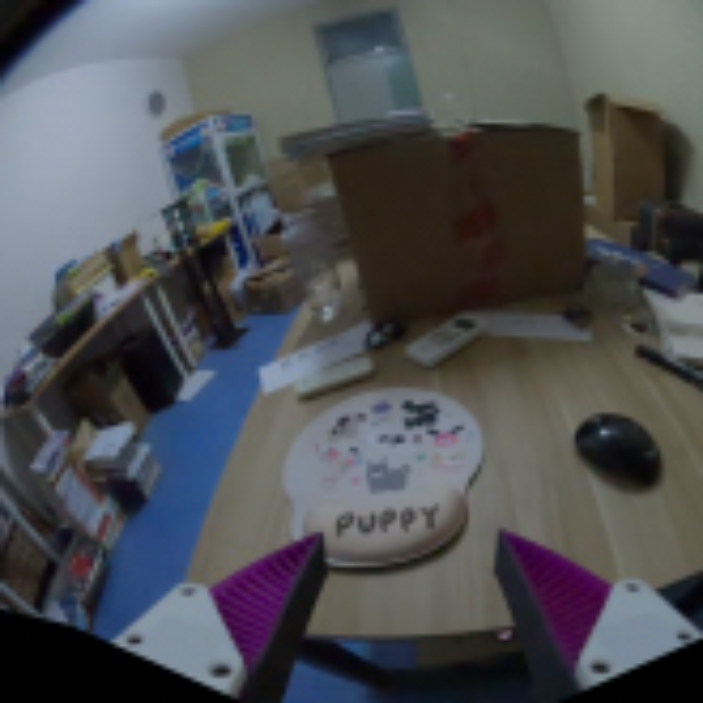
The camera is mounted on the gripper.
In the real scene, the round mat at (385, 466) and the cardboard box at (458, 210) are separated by 15.9 inches, point to point.
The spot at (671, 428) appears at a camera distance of 11.8 inches.
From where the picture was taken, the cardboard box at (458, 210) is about 21.4 inches away.
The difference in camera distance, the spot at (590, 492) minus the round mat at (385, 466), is -4.2 inches.
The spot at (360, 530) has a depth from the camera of 12.1 inches.
